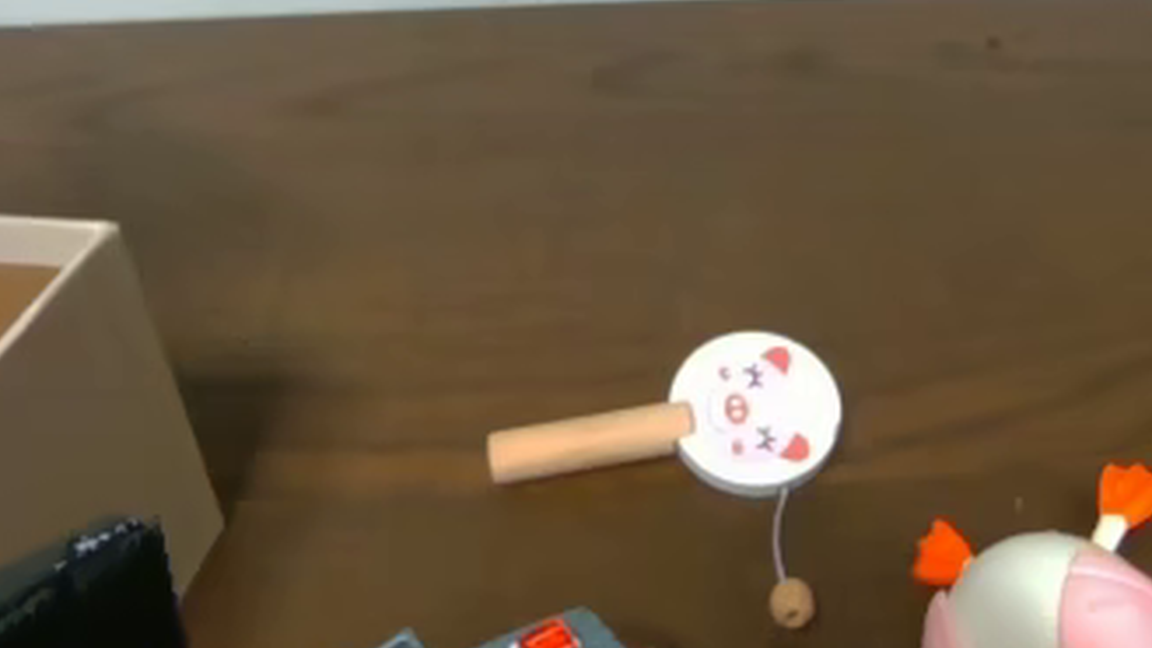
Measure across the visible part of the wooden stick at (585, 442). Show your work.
Physical size: about 5.7 cm
Edge pixels: (492, 458), (692, 425)
Apparent size = sqrt((692 - 492)^2 + (458 - 425)^2) = 203 px
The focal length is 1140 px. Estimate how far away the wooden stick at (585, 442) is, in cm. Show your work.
Distance from the camera = focal length * physical size / apparent size = 1140 * 5.7 / 203 = 32.0 cm
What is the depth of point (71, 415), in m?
0.253
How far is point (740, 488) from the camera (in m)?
0.319
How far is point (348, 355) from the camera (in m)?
0.376
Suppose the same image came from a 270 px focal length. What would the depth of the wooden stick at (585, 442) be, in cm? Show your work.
Distance from the camera = focal length * physical size / apparent size = 270 * 5.7 / 203 = 7.6 cm
